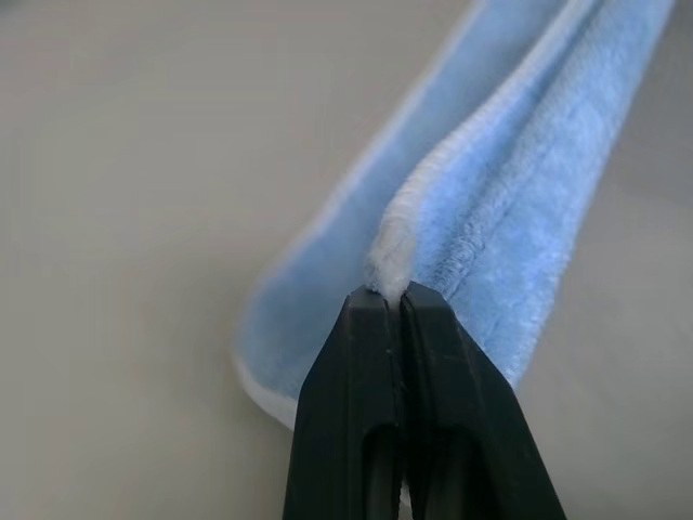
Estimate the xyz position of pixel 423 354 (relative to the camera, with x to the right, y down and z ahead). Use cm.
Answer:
(1.2, 1.5, 6.8)

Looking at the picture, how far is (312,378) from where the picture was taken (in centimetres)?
6.7

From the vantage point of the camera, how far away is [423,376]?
6.5cm

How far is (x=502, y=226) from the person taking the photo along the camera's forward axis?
0.118m

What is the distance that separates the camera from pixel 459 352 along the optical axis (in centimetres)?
6.8

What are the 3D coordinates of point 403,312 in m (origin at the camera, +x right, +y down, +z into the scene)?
(0.011, 0.009, 0.080)

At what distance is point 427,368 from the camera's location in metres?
0.065

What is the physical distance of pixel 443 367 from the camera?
0.214 feet

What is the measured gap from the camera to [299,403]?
0.212 ft

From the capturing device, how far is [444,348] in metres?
0.068

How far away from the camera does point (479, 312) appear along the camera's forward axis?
110 mm

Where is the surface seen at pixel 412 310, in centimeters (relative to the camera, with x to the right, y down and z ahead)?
(1.2, 0.9, 7.7)
